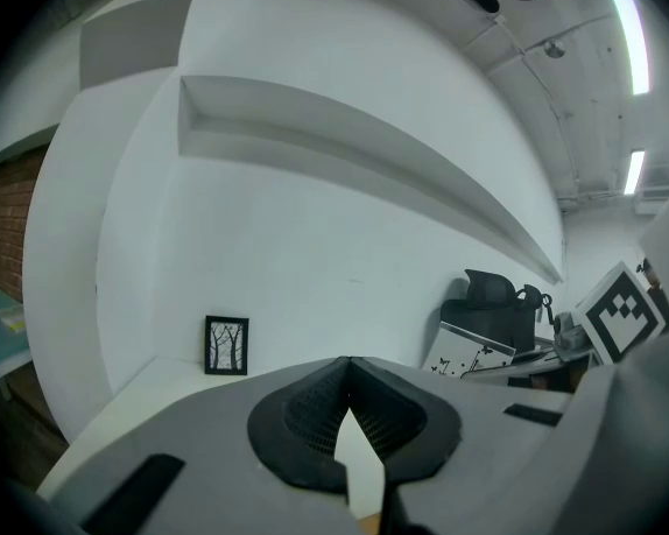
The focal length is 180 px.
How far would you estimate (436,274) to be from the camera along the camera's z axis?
0.653m

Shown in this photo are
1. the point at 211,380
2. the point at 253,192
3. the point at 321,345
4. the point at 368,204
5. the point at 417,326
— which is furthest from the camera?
the point at 417,326

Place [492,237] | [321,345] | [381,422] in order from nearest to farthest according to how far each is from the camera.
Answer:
[381,422]
[321,345]
[492,237]

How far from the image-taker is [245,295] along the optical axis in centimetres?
43.6

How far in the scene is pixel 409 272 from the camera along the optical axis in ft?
1.986

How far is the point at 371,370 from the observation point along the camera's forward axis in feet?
0.283

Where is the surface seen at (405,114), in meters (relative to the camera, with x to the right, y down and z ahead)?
(0.202, -0.460, 0.406)

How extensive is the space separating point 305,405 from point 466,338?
186mm

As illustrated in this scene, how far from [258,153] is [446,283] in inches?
33.34

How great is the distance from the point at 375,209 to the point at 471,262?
0.606 meters

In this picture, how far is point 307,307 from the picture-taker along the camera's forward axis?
1.602 ft

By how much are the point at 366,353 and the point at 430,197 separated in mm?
662

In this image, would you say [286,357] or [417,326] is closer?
[286,357]

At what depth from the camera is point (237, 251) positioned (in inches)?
16.90

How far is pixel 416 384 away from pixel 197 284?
510mm

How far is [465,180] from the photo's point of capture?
21.31 inches

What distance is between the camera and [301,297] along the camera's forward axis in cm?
48.3

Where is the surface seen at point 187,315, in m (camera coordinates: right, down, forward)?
(-0.387, 0.122, 0.382)

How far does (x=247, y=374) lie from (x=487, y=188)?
3.596 ft

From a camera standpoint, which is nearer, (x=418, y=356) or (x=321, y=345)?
(x=321, y=345)

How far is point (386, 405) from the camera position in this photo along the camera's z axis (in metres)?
0.064

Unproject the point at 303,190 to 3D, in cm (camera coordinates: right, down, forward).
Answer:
(-9.0, -22.1, 48.3)

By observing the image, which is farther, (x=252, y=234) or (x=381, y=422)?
(x=252, y=234)
